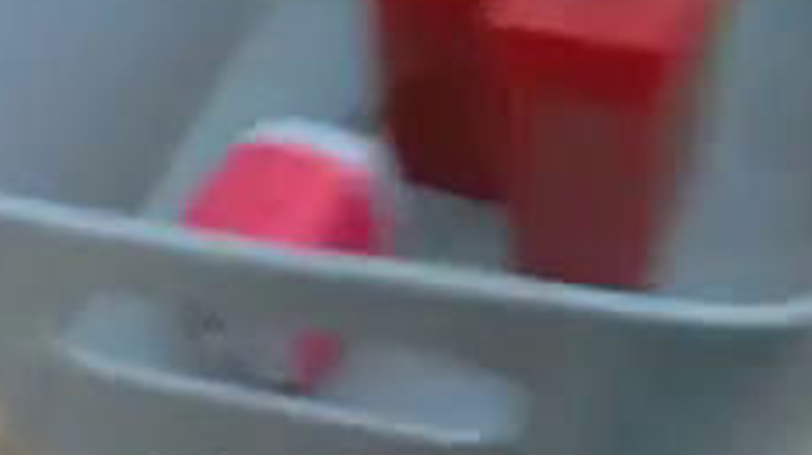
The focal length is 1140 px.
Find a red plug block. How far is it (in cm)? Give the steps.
Position in the image: (610, 5)
Opposite edges: (491, 42), (694, 95)
Apparent size = sqrt((694 - 491)^2 + (95 - 42)^2) = 210 px
True size: about 3.4 cm
Distance = focal length * true size / apparent size = 1140 * 3.4 / 210 = 18.5 cm
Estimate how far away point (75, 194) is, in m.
0.205
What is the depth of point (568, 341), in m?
0.106
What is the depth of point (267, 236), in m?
0.180
